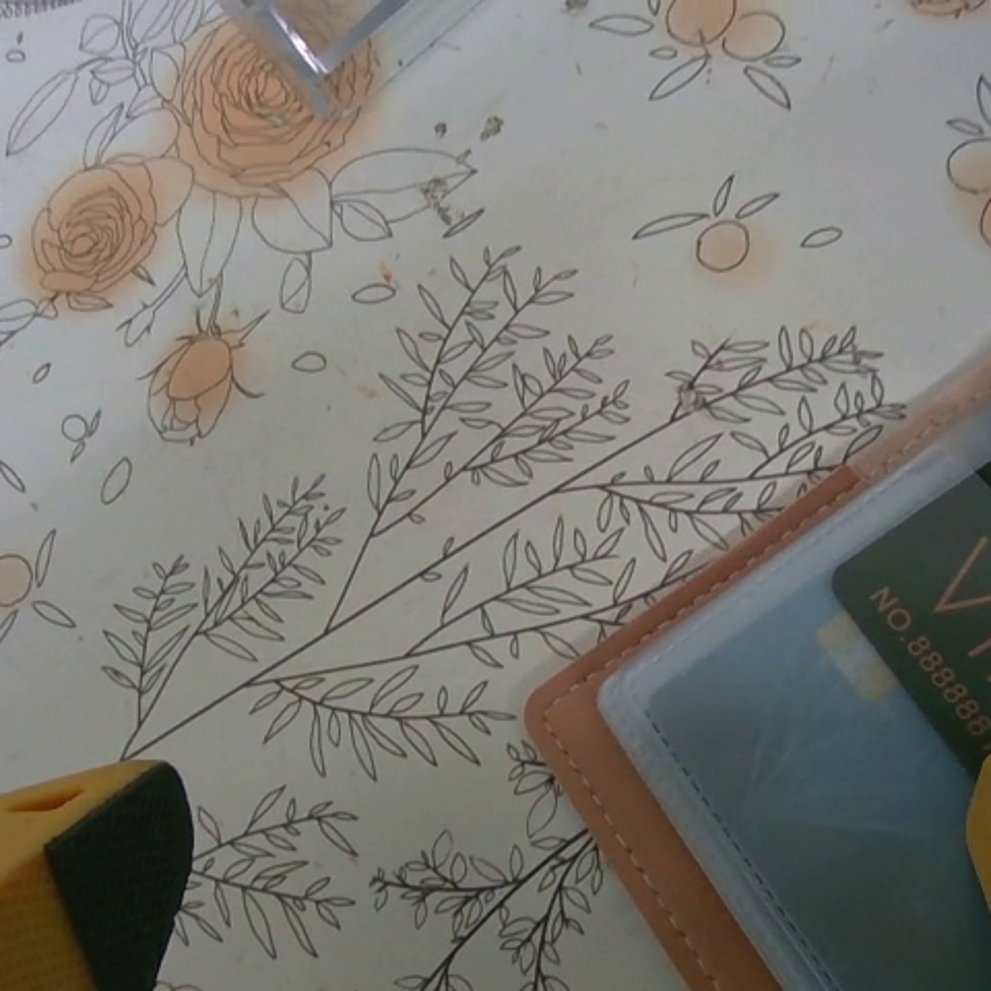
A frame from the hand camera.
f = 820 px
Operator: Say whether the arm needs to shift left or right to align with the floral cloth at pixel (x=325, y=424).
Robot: left
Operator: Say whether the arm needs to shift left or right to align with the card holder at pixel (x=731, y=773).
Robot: right
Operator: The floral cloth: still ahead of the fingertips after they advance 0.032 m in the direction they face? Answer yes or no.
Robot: Yes.
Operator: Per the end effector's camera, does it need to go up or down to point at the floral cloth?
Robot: up
